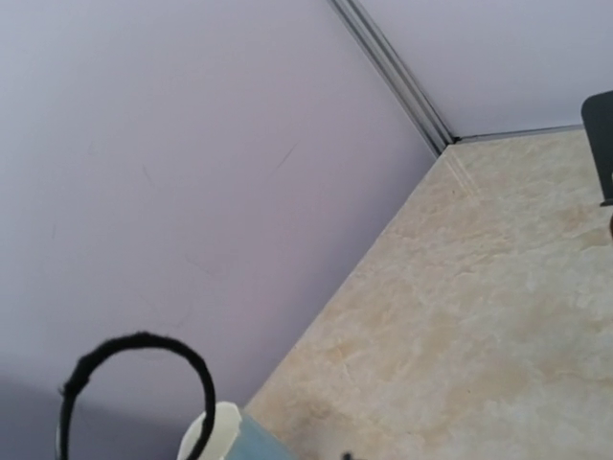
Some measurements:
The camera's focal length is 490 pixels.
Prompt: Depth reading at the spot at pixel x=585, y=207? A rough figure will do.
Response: ~486 millimeters

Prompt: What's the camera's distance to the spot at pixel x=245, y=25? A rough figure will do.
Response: ~658 millimeters

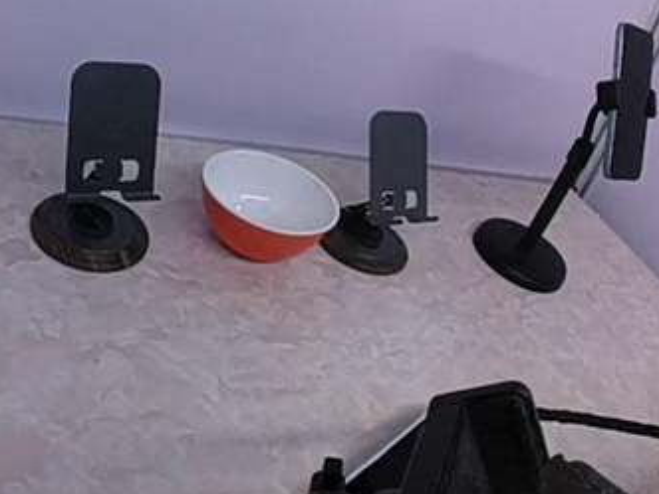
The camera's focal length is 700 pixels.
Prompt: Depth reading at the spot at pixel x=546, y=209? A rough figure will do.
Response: ~722 millimeters

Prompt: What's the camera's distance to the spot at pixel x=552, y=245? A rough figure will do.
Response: ~785 millimeters

